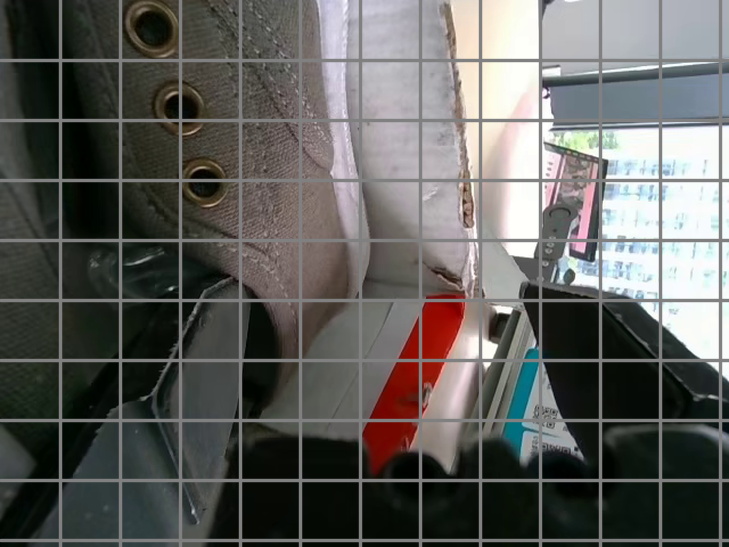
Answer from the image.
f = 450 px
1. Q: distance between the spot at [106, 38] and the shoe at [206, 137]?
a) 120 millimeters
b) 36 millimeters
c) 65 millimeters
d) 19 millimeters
d
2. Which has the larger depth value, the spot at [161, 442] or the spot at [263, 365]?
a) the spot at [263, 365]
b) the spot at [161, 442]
a
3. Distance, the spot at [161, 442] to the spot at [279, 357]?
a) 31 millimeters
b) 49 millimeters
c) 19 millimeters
b
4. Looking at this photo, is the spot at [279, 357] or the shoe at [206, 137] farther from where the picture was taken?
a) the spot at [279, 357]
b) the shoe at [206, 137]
a
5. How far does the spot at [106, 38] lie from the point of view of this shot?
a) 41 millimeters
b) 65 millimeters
b
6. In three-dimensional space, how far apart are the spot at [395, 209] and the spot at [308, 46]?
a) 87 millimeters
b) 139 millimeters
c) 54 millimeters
c
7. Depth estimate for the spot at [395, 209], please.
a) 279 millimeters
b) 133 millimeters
b
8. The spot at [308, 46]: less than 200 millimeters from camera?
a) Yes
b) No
a
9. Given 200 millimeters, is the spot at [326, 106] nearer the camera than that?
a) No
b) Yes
b
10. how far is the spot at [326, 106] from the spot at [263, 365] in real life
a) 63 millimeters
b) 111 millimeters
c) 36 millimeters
a
